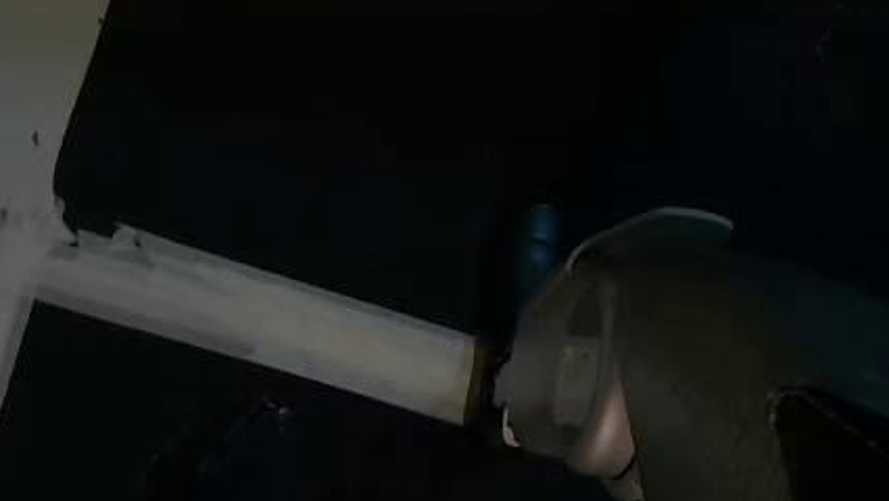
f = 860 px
Q1. How long is the white tape strip at pixel (255,316), measured along its longest visible side? Answer in cm. Tell me briefly.
A1. 32.9 cm end to end.

Q2. Is the white tape strip at pixel (255,316)'s width under 5 cm? True or false?
A2. False.

